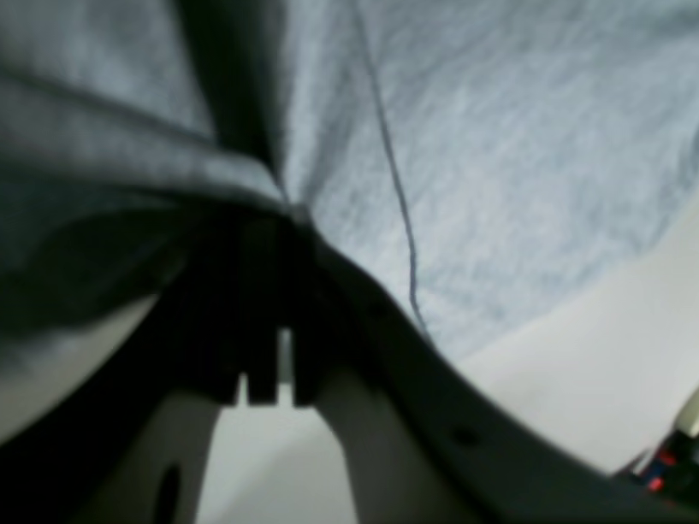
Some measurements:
Camera-to-point (489, 379) range?
=> The camera is 24.8 cm from point (489, 379).
Please identify which of point (228, 485) and point (145, 132) is nearest the camera.
=> It's point (145, 132).
what's the real distance point (228, 485) to point (489, 379)
=> Roughly 14.2 cm in a straight line.
Depth to point (535, 55), please.
=> I'd estimate 15.9 cm.
